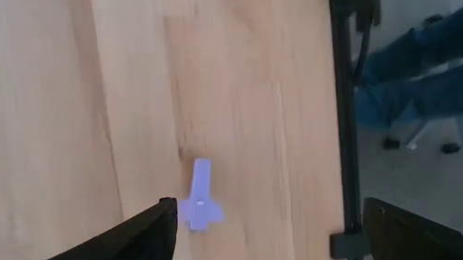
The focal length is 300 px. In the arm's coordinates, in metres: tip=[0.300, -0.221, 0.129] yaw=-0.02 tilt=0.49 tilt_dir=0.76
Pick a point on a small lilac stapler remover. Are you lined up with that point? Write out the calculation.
Small lilac stapler remover: pixel (198, 200)
Going straight down, the gripper lands at: (205, 187)
Gap right in the image ≈ -0.007 m
Gap up in the image ≈ -0.008 m
Image right, in the arm's axes = (cos(yaw), sin(yaw)) = (cos(-0.02), sin(-0.02)) = (1.000, -0.020)
Image up, in the arm's axes = (-sin(yaw), cos(yaw)) = (0.020, 1.000)
Move = gap right * image right + gap up * image up = -0.007 * (1.000, -0.020) + (-0.008) * (0.020, 1.000) = (-0.007, -0.008) m
New position = tip + move = (0.300, -0.221) + (-0.007, -0.008) = (0.293, -0.229) m
Distance to move = sqrt((-0.007)^2 + (-0.008)^2) = 0.011 m
Lined up (within 0.02 m)? 0.011 < 0.02, so yes
